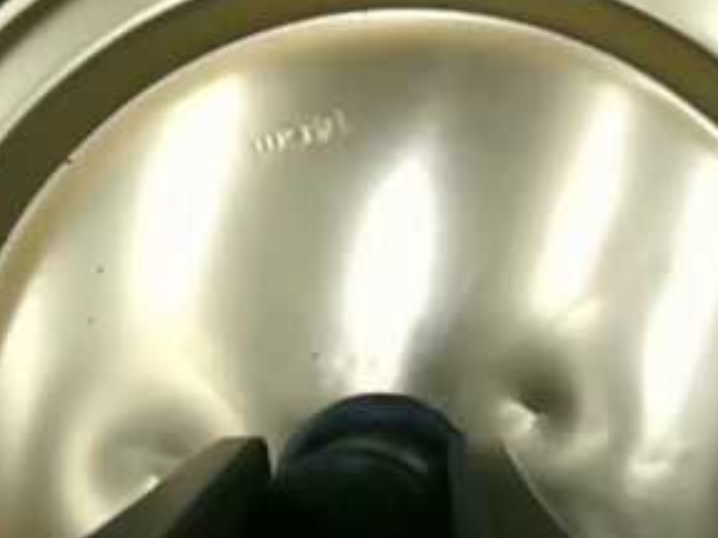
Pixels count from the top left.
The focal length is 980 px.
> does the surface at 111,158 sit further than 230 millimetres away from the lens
nope
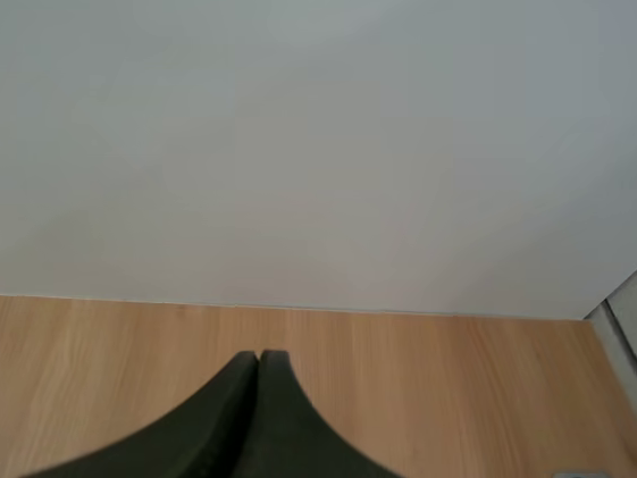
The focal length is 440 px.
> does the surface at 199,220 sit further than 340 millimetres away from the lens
yep
